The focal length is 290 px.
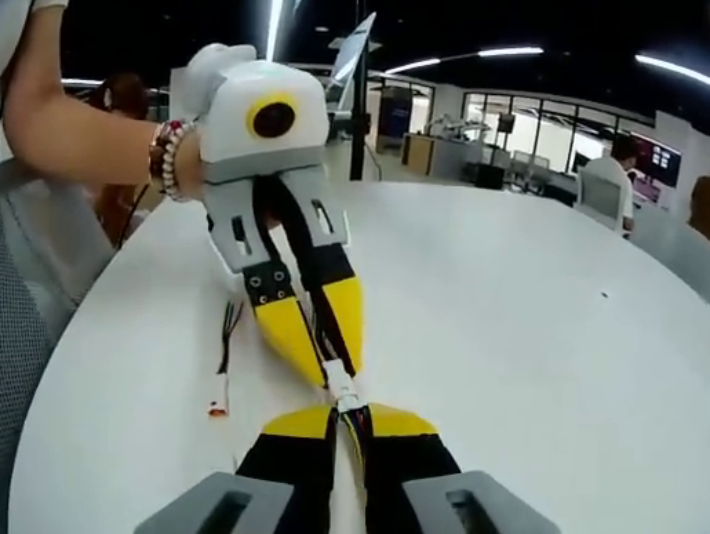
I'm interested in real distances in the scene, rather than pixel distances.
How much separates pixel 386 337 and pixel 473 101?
7.49 metres

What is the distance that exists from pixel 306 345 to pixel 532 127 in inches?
269.41

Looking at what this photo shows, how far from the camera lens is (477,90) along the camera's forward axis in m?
5.59

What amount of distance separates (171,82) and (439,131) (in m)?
5.97

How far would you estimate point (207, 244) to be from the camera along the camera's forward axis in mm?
309

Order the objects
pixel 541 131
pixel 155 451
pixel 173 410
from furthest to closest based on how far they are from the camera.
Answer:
1. pixel 541 131
2. pixel 173 410
3. pixel 155 451

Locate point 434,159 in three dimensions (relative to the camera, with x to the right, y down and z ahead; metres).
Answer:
(1.448, -1.945, 4.877)

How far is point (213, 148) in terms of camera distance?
0.448 feet

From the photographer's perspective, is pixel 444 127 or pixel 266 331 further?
pixel 444 127

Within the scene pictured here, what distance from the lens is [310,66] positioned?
542.6 cm

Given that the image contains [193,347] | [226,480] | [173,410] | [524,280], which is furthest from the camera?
[524,280]

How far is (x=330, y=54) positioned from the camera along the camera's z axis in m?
4.96

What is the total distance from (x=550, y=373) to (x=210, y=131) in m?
0.28

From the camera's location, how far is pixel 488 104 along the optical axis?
18.170 ft

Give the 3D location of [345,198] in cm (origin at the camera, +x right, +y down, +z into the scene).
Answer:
(-1.7, -12.3, 51.1)

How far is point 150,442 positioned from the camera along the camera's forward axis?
4.12 inches

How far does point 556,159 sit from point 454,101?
268.2 cm

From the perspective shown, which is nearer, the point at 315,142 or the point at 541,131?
the point at 315,142

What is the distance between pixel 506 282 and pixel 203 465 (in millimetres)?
318

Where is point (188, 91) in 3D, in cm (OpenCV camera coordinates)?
(-9.6, -10.5, 12.8)

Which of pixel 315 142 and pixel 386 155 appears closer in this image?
pixel 315 142

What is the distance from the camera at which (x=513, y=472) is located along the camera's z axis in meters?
0.11

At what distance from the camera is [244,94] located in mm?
121
